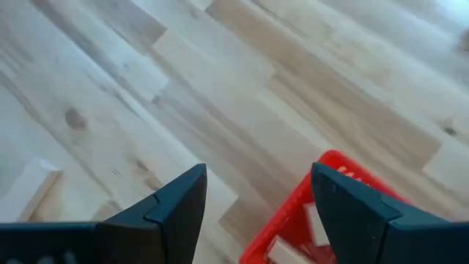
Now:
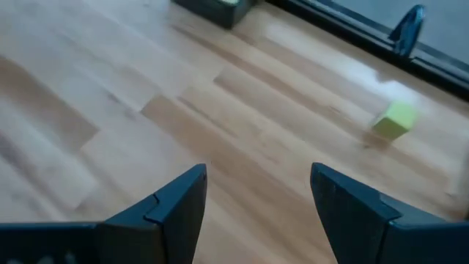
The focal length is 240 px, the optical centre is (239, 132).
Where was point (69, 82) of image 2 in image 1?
out of view
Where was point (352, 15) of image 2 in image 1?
out of view
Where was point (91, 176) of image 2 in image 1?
[162, 72]
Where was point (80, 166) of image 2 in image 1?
[151, 63]
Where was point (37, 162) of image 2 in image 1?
[115, 59]
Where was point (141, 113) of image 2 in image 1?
[205, 11]
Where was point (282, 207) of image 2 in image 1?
[354, 109]
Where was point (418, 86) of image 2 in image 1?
out of view
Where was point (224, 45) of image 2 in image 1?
out of view
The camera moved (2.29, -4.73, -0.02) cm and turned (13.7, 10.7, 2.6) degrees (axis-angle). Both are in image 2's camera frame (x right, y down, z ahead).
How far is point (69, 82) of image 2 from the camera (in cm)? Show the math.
In image 1: out of view, so can't triangulate
Estimated depth ≈ 31.4 cm
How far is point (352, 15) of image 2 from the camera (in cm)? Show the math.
In image 1: out of view, so can't triangulate
Estimated depth ≈ 37.2 cm
